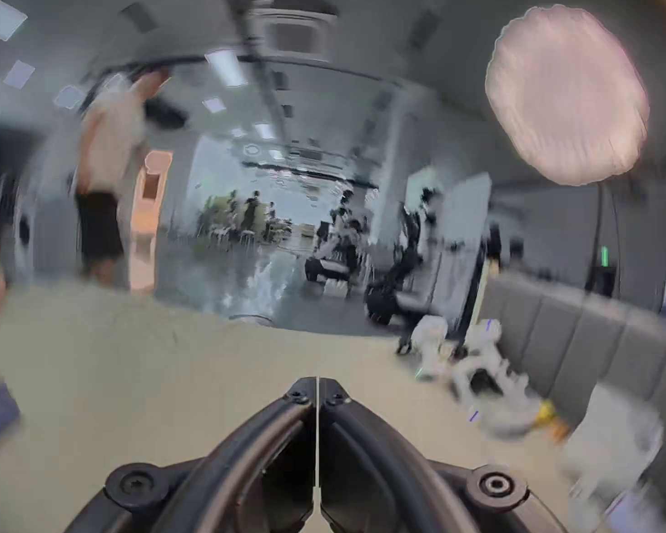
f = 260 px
Need the closer of the surface at (522, 175) and the surface at (408, 52) to the camera. Answer: the surface at (408, 52)
Guess how far the surface at (329, 173) is from the lens. Answer: 7.05 m
What distance separates the surface at (223, 413) from the surface at (442, 459)? Answer: 0.44 m
Estimate the camera's range to the surface at (292, 140). Answer: 6.95 m
